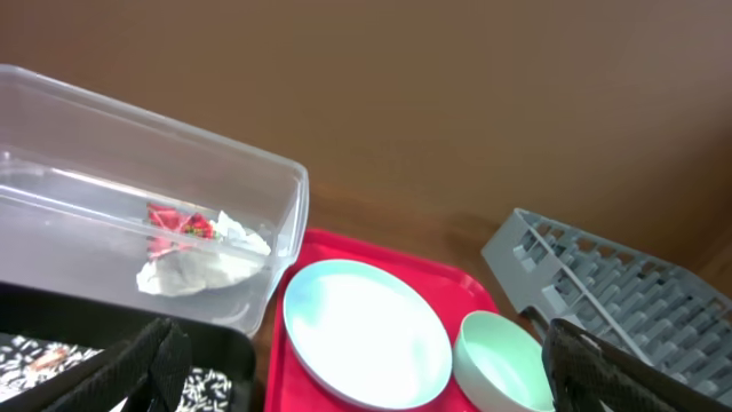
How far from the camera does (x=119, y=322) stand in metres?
0.268

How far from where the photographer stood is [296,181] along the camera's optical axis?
0.423 m

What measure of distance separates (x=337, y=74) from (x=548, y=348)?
1.758 feet

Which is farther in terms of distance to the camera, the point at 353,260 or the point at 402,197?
the point at 402,197

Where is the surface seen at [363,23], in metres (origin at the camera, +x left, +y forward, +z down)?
(0.005, 0.533, -0.265)

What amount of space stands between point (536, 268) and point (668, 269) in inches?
16.66

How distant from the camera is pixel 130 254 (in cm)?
35.0

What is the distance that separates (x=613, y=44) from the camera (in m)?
0.590

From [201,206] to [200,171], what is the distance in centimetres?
5.0

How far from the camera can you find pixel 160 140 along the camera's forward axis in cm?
40.0

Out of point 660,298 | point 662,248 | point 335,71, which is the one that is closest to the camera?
point 335,71

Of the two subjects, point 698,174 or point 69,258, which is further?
point 698,174

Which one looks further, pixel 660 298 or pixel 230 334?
pixel 660 298

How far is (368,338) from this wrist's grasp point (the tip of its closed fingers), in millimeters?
309

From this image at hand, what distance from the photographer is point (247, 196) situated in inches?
17.52

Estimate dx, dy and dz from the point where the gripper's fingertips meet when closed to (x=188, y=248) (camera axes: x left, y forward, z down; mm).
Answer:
(148, 212, 1)

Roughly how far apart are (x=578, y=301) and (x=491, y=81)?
35.4cm

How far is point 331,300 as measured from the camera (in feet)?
1.345

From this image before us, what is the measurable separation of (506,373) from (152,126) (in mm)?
476

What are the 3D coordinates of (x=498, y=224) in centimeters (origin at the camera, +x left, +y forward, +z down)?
(-26.4, 74.7, 3.5)

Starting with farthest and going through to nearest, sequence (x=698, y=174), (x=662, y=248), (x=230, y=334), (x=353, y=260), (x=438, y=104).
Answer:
(x=662, y=248)
(x=698, y=174)
(x=438, y=104)
(x=353, y=260)
(x=230, y=334)

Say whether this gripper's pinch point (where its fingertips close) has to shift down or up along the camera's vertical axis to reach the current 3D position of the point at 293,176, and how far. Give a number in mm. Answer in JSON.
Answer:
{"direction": "up", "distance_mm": 69}

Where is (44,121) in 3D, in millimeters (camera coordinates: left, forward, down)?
(331, 377, -88)

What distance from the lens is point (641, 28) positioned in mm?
584

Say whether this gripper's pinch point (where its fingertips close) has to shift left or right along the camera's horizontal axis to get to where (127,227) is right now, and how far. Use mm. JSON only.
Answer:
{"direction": "left", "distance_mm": 161}

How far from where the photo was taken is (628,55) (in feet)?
1.976

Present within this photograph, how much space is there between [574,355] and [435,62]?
558 millimetres
